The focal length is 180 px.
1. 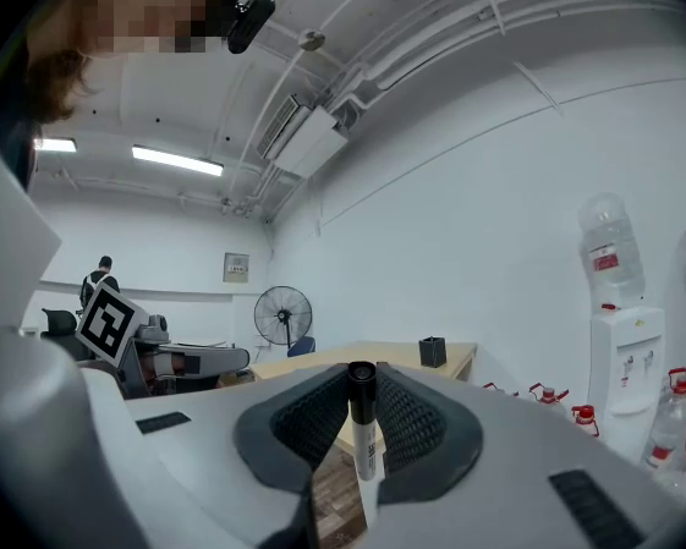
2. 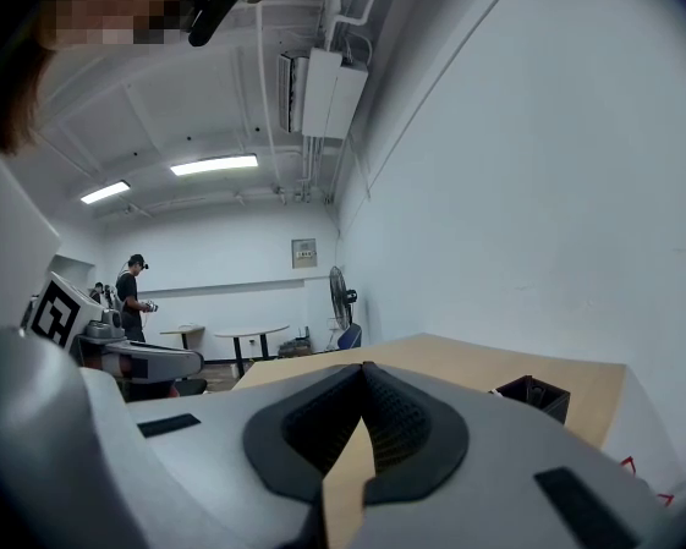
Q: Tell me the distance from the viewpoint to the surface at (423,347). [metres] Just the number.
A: 0.8
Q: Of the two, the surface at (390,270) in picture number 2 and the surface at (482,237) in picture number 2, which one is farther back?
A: surface at (390,270) in picture number 2
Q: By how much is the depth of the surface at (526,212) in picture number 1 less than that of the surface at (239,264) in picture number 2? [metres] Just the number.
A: 2.5
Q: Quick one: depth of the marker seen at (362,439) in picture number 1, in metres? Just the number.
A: 0.1
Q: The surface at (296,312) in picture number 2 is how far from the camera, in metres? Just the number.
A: 3.3
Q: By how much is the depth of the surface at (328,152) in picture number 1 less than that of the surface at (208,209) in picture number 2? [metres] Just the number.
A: 1.3
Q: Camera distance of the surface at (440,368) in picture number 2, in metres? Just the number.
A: 0.5
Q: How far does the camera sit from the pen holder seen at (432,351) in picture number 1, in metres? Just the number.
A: 0.7
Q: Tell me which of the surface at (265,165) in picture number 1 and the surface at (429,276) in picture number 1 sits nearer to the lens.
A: surface at (429,276) in picture number 1
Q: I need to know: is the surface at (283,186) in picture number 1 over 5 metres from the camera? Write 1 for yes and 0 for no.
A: 0
